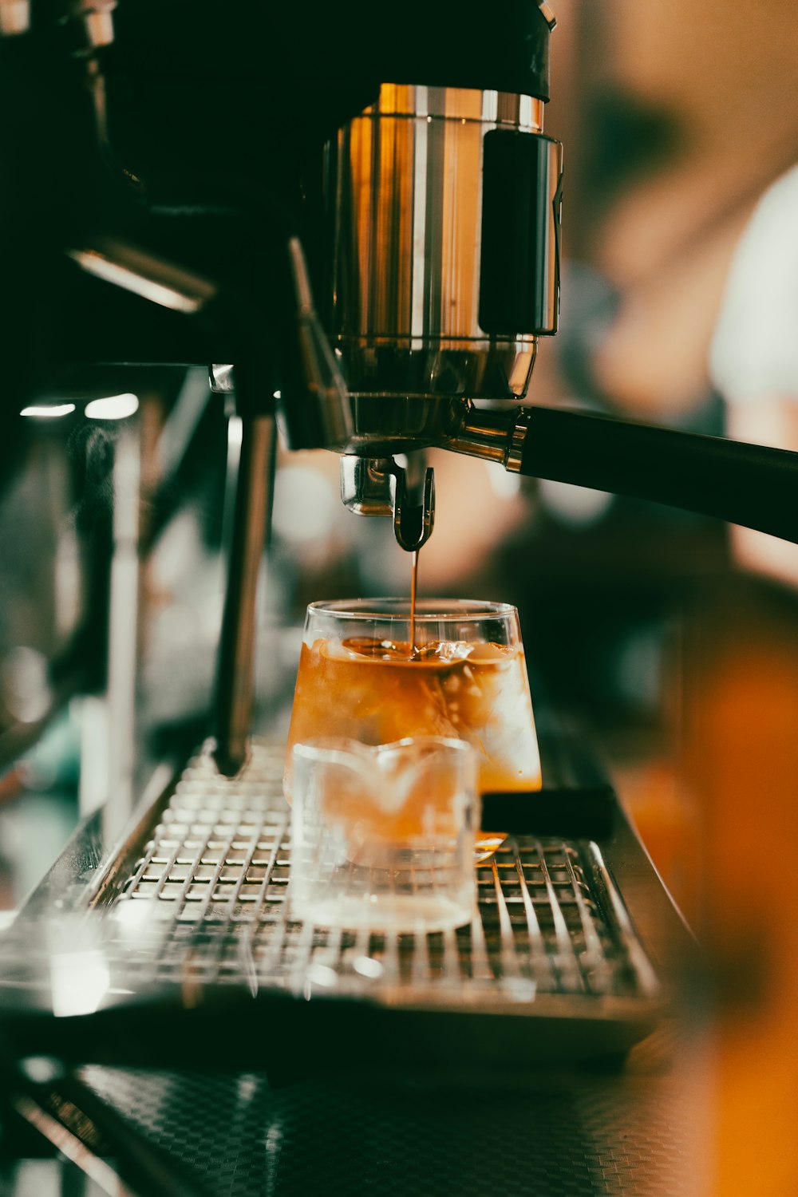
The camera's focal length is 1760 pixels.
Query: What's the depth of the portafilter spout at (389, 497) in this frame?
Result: about 23.4 in
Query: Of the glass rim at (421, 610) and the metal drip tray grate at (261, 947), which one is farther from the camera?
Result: the glass rim
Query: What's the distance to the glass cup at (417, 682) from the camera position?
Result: about 23.1 in
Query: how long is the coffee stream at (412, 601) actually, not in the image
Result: about 1.5 in
